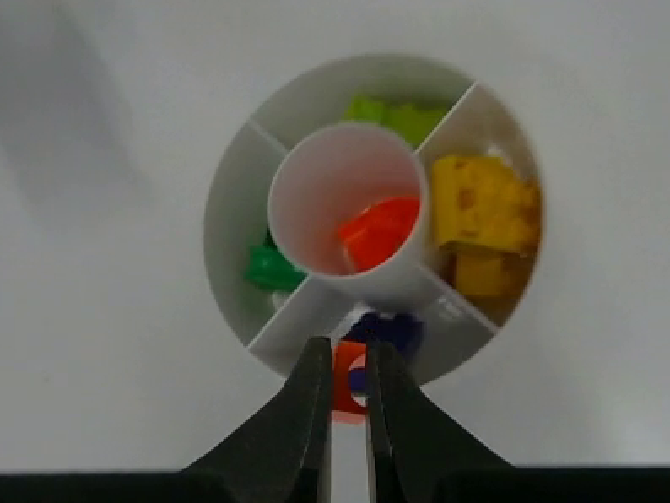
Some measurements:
**Question:** Quick one: depth of point (x=594, y=318)?
A: 324 mm
B: 685 mm
**Answer:** A

**Question:** Which is farther away in this picture, point (x=461, y=129) or point (x=267, y=0)?
A: point (x=267, y=0)
B: point (x=461, y=129)
**Answer:** A

**Question:** Do you think point (x=70, y=356) or point (x=608, y=215) is closer to the camera?
A: point (x=70, y=356)
B: point (x=608, y=215)
**Answer:** B

**Question:** Range to point (x=593, y=238)?
A: 333 mm
B: 165 mm
**Answer:** A

**Question:** Find the distance between point (x=648, y=350) and the camera.
A: 648 mm
B: 314 mm
C: 933 mm
D: 451 mm
**Answer:** B

